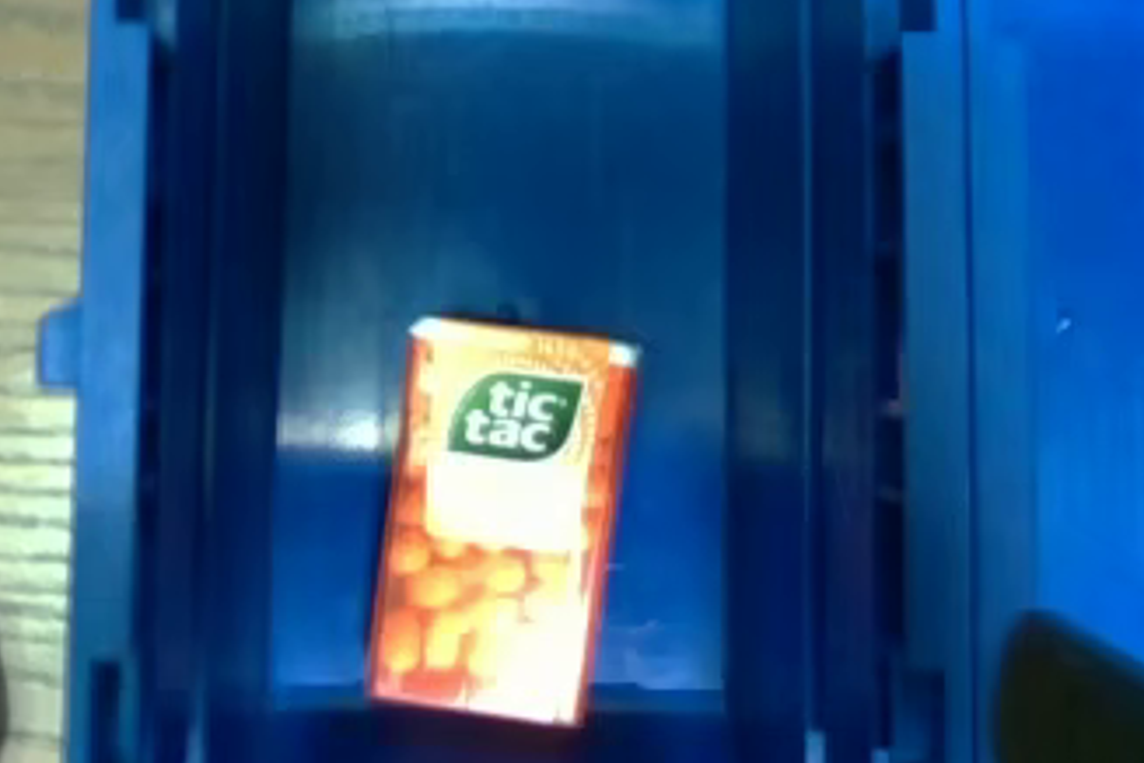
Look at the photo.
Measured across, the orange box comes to 3.3 centimeters.
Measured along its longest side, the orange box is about 5.8 centimeters.
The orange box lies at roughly 17.2 centimeters from the camera.
